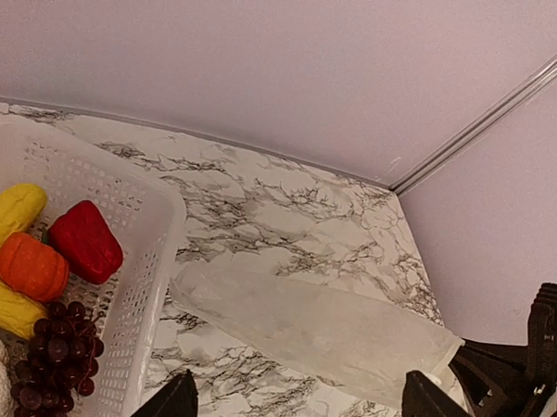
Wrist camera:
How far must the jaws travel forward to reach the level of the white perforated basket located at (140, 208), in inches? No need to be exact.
9
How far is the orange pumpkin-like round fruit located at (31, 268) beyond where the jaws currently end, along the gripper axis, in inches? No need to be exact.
4
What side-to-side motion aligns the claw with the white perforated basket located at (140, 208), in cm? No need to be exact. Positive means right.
-18
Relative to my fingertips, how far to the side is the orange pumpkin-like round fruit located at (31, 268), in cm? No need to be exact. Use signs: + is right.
-24
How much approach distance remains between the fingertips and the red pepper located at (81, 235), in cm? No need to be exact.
18
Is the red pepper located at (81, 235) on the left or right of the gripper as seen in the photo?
left
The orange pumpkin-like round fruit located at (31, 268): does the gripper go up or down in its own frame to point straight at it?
down
